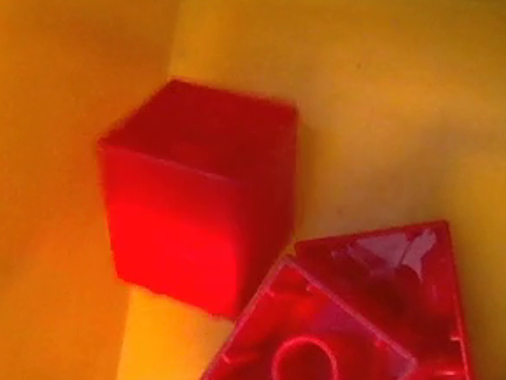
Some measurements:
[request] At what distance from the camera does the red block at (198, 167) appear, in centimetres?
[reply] About 14.2 cm from the camera.
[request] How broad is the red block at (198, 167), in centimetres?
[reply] I'd put it at 4.6 cm.
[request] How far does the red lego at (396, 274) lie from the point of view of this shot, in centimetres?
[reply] 14.9 cm or so.
